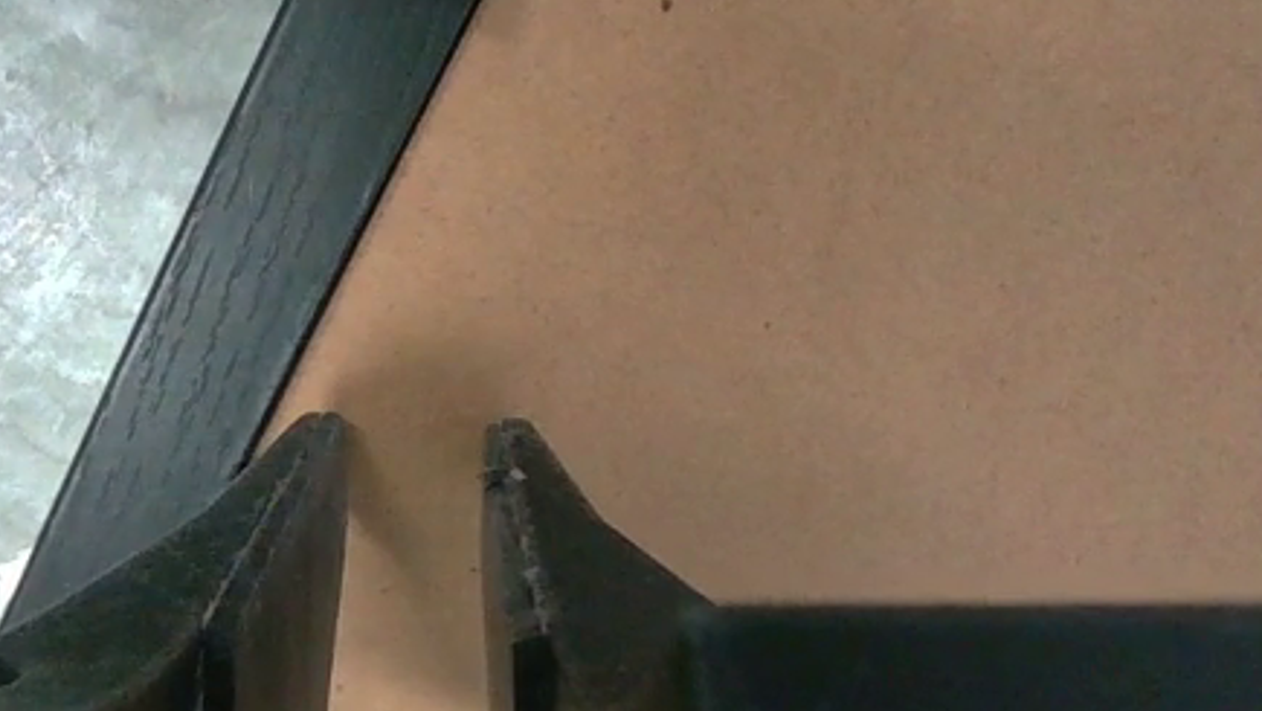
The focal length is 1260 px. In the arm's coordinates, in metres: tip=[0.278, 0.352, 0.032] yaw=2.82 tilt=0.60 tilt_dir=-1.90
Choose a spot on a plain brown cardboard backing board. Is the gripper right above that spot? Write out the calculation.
Plain brown cardboard backing board: at (1025, 213)
Where the gripper would land: (417, 421)
Gap right in the image ≈ 0.073 m
Gap up in the image ≈ 0.028 m
Image right, in the arm's axes = (cos(yaw), sin(yaw)) = (cos(2.82), sin(2.82)) = (-0.949, 0.316)
Image up, in the arm's axes = (-sin(yaw), cos(yaw)) = (-0.316, -0.949)
Move = gap right × image right + gap up × image up = 0.073 × (-0.949, 0.316) + 0.028 × (-0.316, -0.949) = (-0.078, -0.004) m
Target = tip + move = (0.278, 0.352) + (-0.078, -0.004) = (0.200, 0.348) m
Length of the move = √((-0.078)² + (-0.004)²) = 0.078 m
Lined up (within 0.02 m)? 0.078 ≥ 0.02, so no
